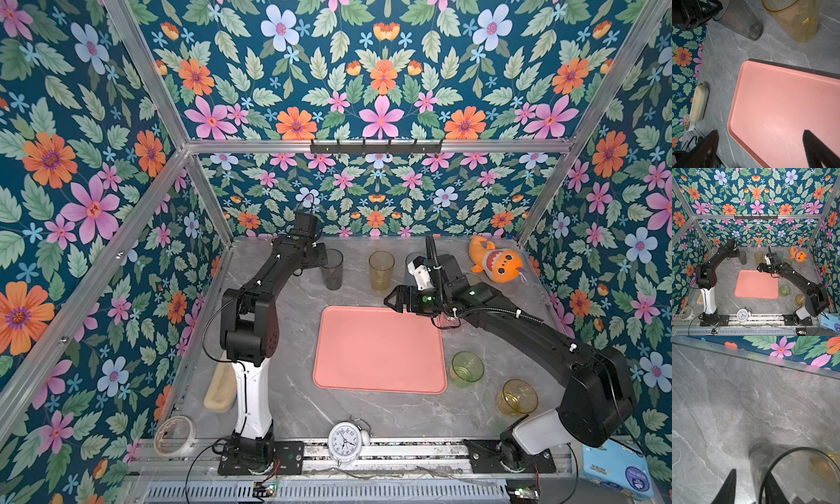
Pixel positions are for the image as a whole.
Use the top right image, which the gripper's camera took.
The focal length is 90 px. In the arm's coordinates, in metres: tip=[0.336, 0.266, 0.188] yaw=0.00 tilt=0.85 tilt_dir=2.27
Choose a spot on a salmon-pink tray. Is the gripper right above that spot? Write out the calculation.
Salmon-pink tray: pixel (808, 101)
Where the gripper would land: (799, 113)
Gap right in the picture: about 0.021 m
Gap up in the picture: about 0.028 m
Picture right, in the arm's axes = (cos(yaw), sin(yaw)) = (cos(0.00), sin(0.00)) = (1.000, 0.000)
Picture up, in the arm's axes = (-sin(yaw), cos(yaw)) = (0.000, 1.000)
Move = gap right * picture right + gap up * picture up = 0.021 * (1.000, 0.000) + 0.028 * (0.000, 1.000) = (0.021, 0.028) m
Goal = tip + move = (0.336, 0.266) + (0.021, 0.028) = (0.357, 0.294) m
Length of the move = sqrt(0.021^2 + 0.028^2) = 0.035 m
Lined up (within 0.02 m)? 0.035 >= 0.02, so no
